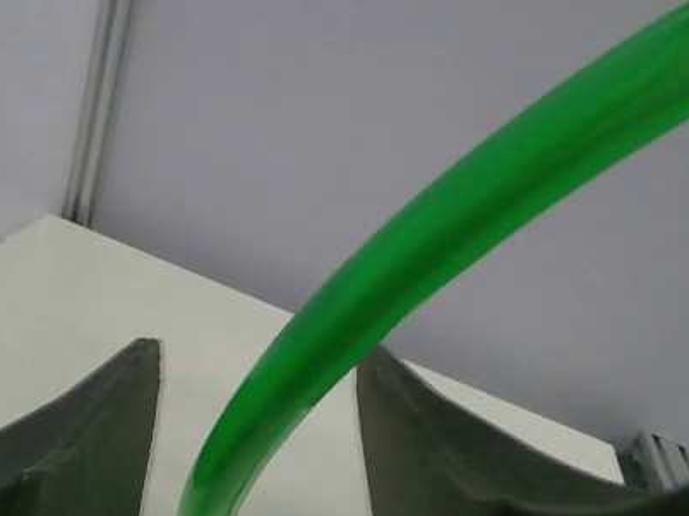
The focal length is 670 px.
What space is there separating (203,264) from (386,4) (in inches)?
14.86

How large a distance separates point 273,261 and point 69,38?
1.121 ft

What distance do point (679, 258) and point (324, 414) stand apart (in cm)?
41.6

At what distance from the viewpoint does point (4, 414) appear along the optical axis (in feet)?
1.565

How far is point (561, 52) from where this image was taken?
27.18 inches

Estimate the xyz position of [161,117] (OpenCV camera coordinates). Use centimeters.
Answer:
(-21.8, -16.8, 78.1)

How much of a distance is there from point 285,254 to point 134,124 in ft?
0.795

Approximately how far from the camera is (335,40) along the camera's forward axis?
0.719 meters

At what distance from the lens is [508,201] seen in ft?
0.210

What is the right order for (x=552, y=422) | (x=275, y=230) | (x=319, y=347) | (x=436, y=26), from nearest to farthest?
1. (x=319, y=347)
2. (x=436, y=26)
3. (x=552, y=422)
4. (x=275, y=230)

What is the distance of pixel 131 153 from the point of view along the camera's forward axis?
803 mm

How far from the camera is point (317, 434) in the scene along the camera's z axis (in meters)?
0.592

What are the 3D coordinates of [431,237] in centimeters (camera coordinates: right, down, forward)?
(0.9, -0.2, 7.0)

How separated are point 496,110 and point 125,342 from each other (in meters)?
0.445

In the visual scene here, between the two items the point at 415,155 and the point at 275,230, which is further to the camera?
the point at 275,230

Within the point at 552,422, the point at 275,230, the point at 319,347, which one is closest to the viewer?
the point at 319,347

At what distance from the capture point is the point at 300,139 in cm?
76.3

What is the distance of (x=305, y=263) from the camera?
81.5 centimetres

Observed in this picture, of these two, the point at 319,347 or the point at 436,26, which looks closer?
the point at 319,347

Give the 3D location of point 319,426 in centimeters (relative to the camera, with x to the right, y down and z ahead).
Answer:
(-2.3, 15.3, 60.3)

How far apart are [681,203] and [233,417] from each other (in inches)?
28.76

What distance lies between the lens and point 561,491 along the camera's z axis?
7.1 cm

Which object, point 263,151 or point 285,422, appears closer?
point 285,422
